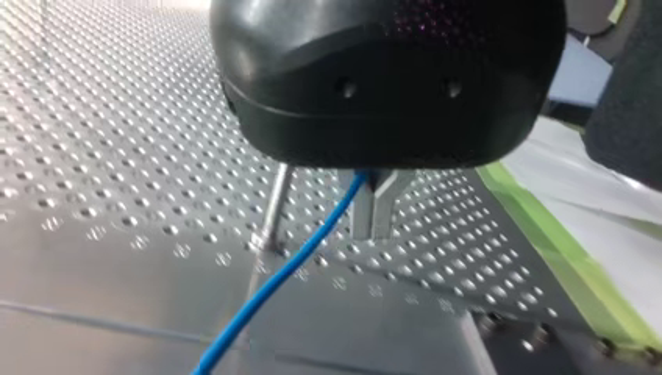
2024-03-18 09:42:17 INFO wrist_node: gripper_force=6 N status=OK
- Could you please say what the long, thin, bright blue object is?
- It appears to be a blue cable or cord.
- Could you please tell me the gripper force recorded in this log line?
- 6 N
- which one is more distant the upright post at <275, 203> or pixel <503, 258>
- My answer is pixel <503, 258>.
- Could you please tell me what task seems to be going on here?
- It looks like a cable is being handled or routed near a metal peg and a forked holder.
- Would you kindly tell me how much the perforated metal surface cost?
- I'm sorry, but the photo doesn't show its price, so I can't tell.
